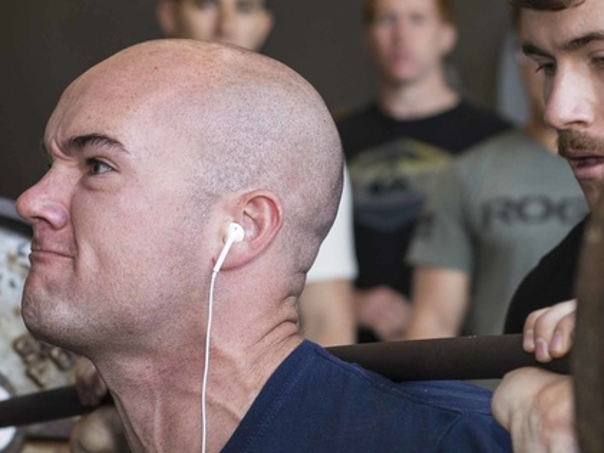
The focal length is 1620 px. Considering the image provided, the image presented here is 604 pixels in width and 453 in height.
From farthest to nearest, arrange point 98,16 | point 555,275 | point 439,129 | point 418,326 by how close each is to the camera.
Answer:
point 98,16 → point 439,129 → point 418,326 → point 555,275

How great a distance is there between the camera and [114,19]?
6287 mm

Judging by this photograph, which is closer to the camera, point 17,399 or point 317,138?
point 317,138

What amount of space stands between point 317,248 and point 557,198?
139 centimetres

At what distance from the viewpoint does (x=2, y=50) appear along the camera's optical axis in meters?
6.74

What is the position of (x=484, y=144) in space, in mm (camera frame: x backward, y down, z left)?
(-3110, -157, -348)

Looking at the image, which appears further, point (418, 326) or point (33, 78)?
point (33, 78)

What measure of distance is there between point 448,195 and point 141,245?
164cm

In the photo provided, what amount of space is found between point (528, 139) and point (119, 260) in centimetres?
166

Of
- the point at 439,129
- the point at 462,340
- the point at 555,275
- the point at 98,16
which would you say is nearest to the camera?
the point at 462,340

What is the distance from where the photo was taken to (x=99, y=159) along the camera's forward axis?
58.0 inches

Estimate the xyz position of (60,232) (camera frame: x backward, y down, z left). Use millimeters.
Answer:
(-1483, 6, 222)

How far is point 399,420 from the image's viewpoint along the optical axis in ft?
4.30

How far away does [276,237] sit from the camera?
1486 millimetres

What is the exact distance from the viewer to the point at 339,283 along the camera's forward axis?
3.06 meters

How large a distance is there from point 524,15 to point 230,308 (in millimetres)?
482

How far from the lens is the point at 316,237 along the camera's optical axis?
154 centimetres

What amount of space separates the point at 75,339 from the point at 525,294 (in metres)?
0.67

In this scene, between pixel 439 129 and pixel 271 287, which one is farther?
pixel 439 129

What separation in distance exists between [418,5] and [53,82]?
3.12 meters

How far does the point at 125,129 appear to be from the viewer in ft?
4.80

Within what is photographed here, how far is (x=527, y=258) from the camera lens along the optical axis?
2.87 meters

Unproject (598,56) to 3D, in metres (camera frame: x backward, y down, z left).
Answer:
(-1.61, -0.17, -0.29)
